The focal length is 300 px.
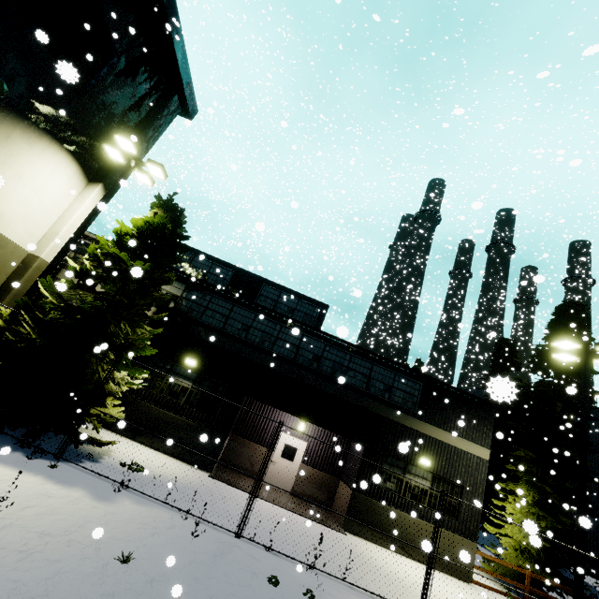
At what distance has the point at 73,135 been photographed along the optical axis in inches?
436

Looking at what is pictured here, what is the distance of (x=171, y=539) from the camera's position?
21.9 feet

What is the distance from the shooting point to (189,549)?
6.58 metres

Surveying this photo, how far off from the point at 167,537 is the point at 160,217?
995 centimetres

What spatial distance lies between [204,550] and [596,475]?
3096 cm

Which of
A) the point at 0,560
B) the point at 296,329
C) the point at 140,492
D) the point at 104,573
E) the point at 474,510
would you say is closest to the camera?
the point at 296,329

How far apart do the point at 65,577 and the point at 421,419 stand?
14.0 m

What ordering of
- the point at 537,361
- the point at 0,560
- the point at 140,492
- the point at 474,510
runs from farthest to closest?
the point at 537,361
the point at 474,510
the point at 140,492
the point at 0,560

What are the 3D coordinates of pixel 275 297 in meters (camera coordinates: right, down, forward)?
(-1.52, -0.15, 19.08)

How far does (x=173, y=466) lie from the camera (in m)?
11.7

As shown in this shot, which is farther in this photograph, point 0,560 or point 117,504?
point 117,504

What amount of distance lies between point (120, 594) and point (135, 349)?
6983mm

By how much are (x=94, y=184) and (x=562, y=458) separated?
26.2 metres

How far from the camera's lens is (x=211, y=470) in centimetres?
1281

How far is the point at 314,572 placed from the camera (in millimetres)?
7996

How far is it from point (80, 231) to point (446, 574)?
65.8ft

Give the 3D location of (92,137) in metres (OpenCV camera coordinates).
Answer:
(-8.20, -6.42, 11.84)

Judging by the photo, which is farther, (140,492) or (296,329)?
(140,492)

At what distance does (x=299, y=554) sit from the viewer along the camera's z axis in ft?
28.4

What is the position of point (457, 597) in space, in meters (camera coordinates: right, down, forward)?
(5.58, 10.55, 10.60)

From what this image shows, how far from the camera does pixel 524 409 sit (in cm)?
2298

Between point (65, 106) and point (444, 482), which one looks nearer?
point (65, 106)

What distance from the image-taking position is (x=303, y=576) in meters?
7.55
